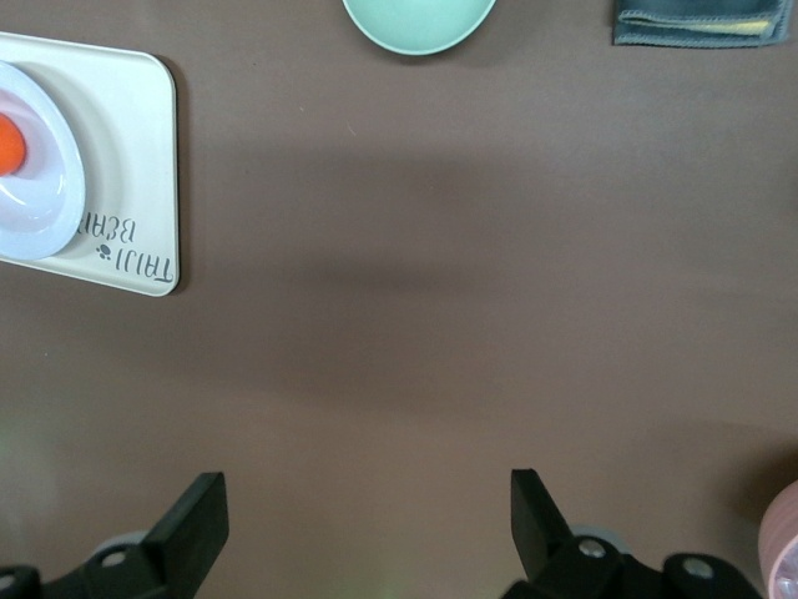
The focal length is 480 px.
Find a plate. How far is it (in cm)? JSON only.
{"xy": [31, 200], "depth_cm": 58.4}
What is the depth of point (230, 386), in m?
0.606
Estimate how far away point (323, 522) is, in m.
0.645
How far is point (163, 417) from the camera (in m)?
0.648
